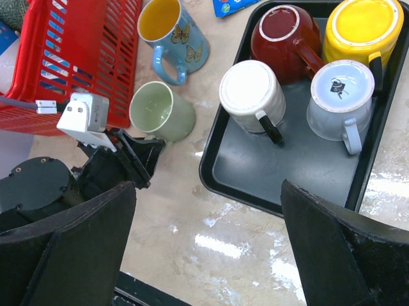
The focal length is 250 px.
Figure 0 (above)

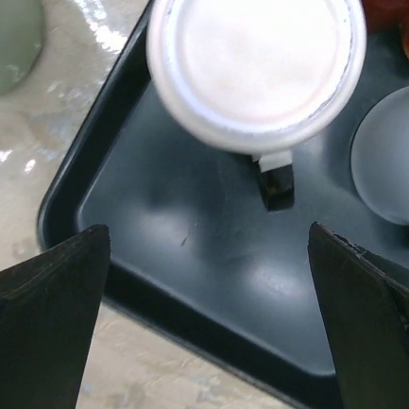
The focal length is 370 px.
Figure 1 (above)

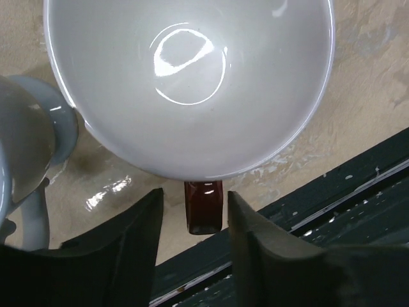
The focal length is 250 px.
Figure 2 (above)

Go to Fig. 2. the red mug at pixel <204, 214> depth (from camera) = 0.125 metres
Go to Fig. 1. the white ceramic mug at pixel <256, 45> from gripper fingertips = 0.074 metres
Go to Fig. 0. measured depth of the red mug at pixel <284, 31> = 0.343 metres
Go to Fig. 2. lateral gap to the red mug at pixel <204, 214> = 0.006 metres to the right
